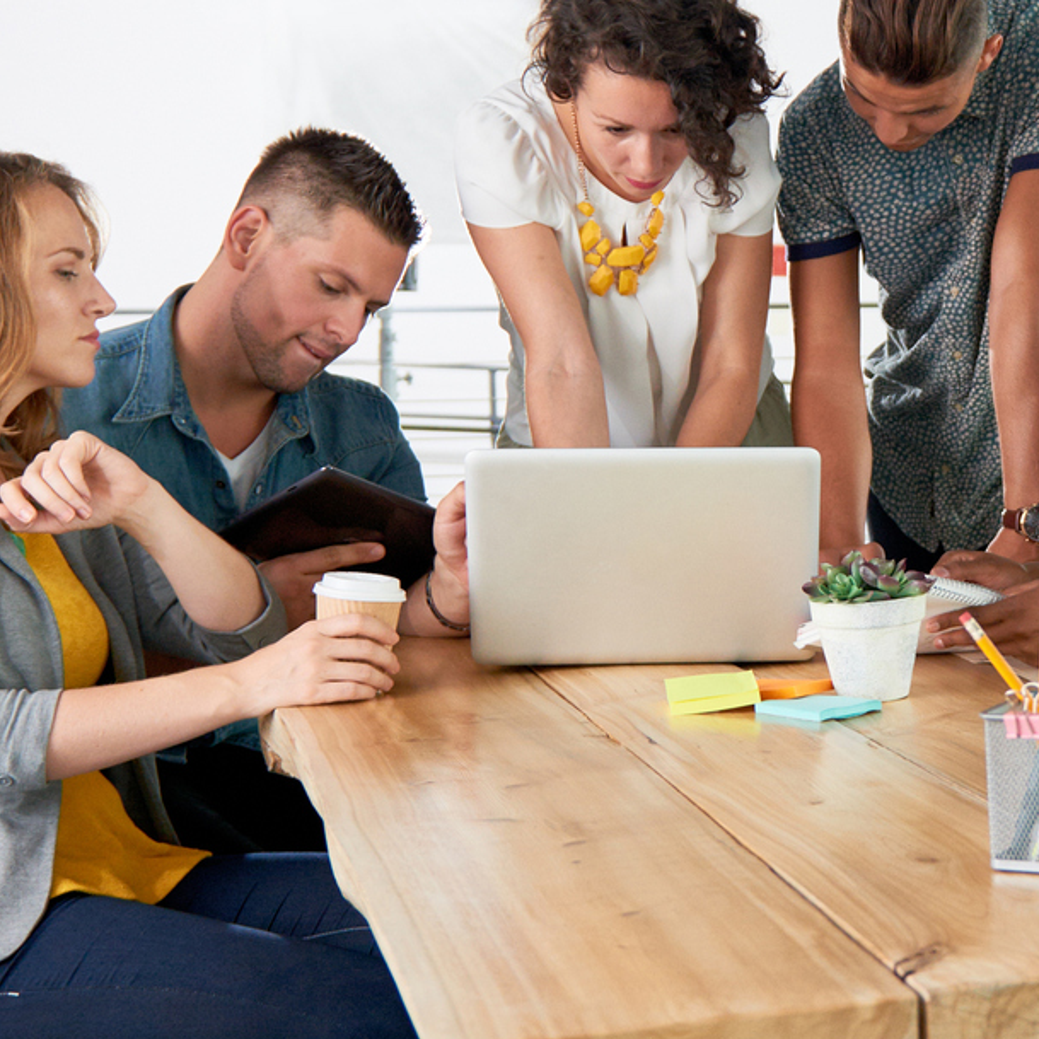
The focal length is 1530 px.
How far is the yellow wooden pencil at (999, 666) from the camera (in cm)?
90.5
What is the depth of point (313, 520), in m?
1.65
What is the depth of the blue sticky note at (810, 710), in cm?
120.0
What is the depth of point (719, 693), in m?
1.23
